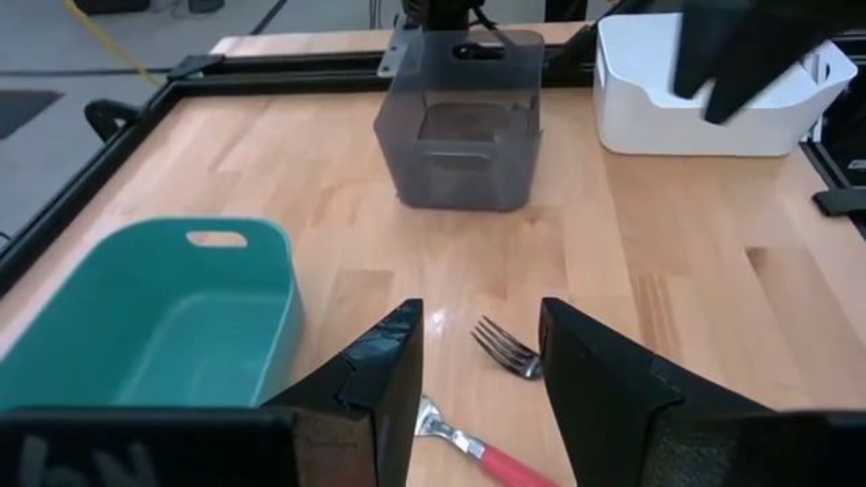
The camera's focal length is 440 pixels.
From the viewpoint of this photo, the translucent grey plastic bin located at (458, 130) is 19 inches away.
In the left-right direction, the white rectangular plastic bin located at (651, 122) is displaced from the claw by 7 inches right.
